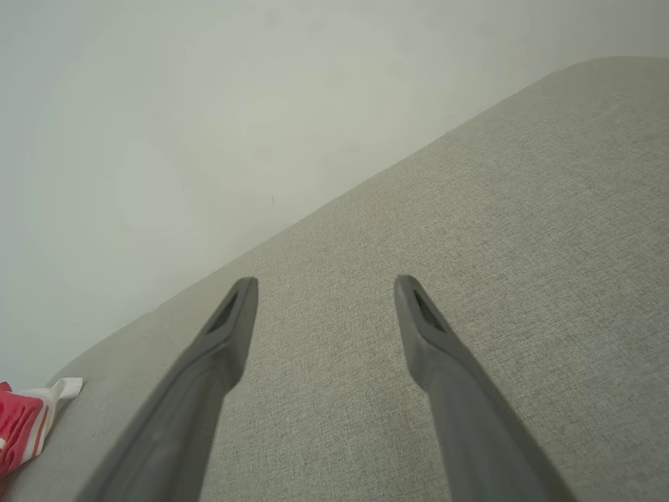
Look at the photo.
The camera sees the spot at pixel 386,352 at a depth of 22 cm.
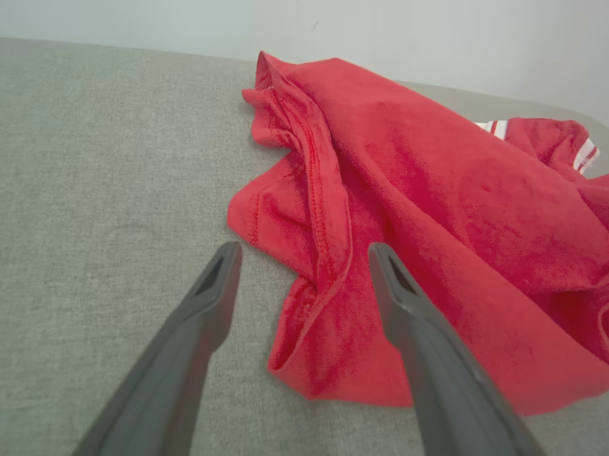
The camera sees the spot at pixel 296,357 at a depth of 13 cm.
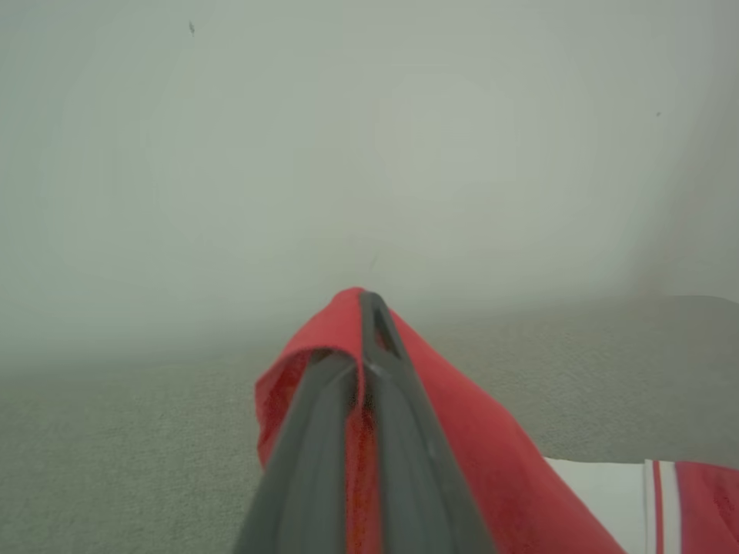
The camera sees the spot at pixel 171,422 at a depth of 24 cm.
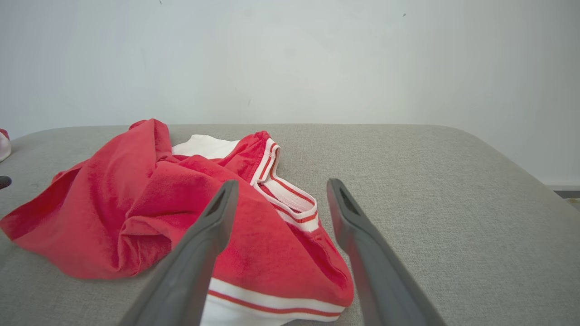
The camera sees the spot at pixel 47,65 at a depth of 60 cm.
